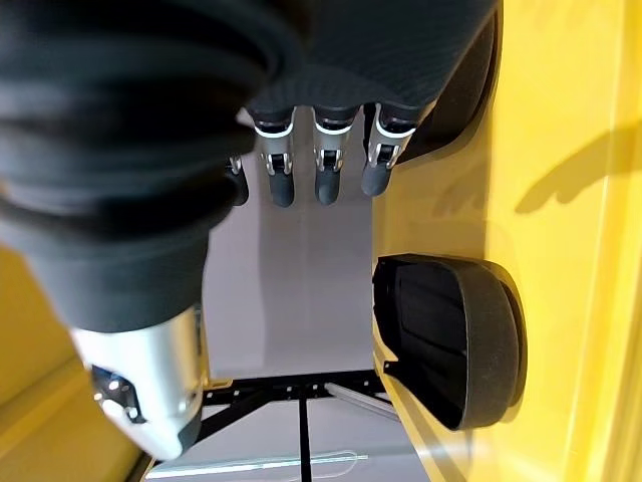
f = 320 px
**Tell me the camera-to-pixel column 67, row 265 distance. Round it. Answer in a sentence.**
The depth of pixel column 67, row 265 is 2 inches.

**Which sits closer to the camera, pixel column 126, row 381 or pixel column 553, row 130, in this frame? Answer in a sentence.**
Comparing pixel column 126, row 381 with pixel column 553, row 130, the nearer to the camera is pixel column 126, row 381.

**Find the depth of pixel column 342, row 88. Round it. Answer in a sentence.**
Pixel column 342, row 88 is at a depth of 3 inches.

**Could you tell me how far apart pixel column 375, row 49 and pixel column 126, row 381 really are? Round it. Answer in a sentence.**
The actual distance between pixel column 375, row 49 and pixel column 126, row 381 is close to 4 inches.

